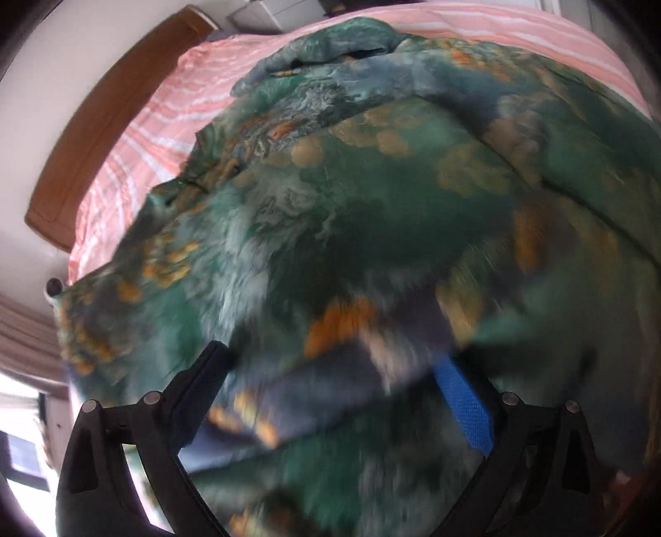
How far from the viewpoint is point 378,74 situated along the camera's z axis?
0.194 m

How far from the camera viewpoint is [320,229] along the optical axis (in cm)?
12.9

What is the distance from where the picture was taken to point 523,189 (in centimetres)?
10.3

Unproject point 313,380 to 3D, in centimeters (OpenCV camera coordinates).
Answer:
(-0.6, 4.4, 9.9)

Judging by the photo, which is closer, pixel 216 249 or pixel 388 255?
pixel 388 255

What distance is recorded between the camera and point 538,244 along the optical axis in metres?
0.091

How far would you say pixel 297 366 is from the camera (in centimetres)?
10.3

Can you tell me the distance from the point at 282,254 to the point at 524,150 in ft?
0.533

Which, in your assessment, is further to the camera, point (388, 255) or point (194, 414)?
point (388, 255)

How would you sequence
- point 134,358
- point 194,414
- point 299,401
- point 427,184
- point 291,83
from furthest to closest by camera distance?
1. point 291,83
2. point 134,358
3. point 427,184
4. point 299,401
5. point 194,414

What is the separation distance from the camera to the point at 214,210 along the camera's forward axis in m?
0.177

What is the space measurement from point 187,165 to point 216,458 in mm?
363

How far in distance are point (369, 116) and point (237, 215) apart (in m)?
0.119

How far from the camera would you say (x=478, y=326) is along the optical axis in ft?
0.294

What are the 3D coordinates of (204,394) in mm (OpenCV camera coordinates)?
(-49, 48, 85)

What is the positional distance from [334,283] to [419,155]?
9.1 cm

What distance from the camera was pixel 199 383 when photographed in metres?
0.083
